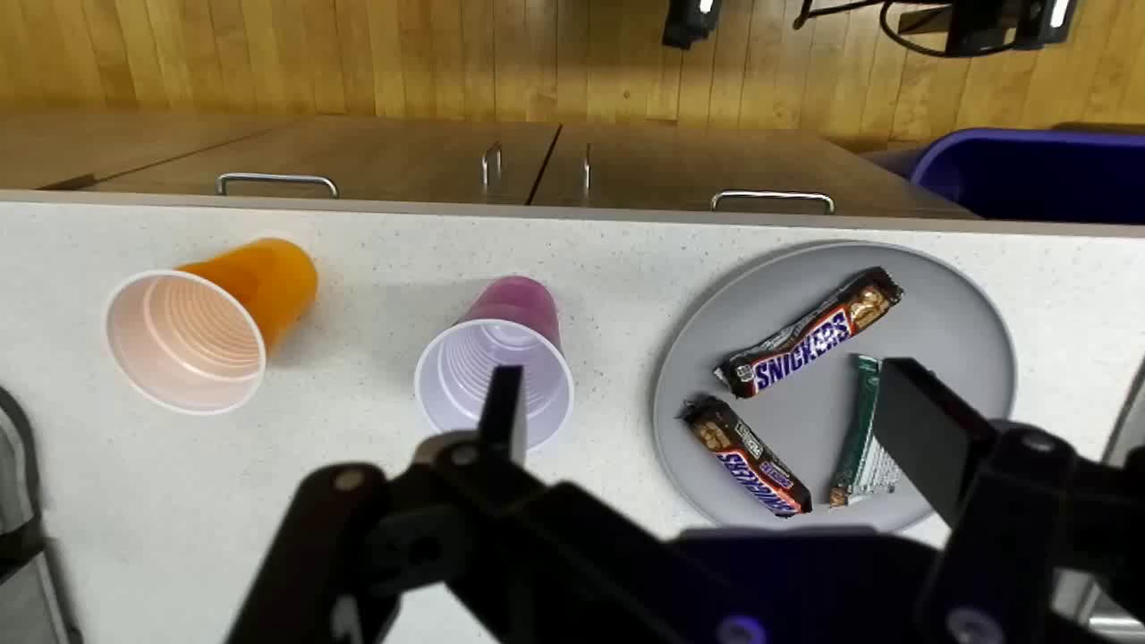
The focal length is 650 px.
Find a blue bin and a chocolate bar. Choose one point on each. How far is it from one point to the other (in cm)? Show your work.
Blue bin: pixel (1027, 159), depth ≈ 87.4 cm
Chocolate bar: pixel (864, 298), depth ≈ 44.2 cm
Offset across the image ≈ 45.1 cm
Depth offset = 87.4 − 44.2 = 43.2 cm
Total distance = √(offset across the image² + depth offset²) = √(45.1² + 43.2²) = 62.5 cm
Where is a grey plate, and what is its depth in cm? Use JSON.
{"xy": [944, 327], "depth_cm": 47.2}
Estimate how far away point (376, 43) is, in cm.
122.5
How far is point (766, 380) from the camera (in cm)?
46.0
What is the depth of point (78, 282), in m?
0.486
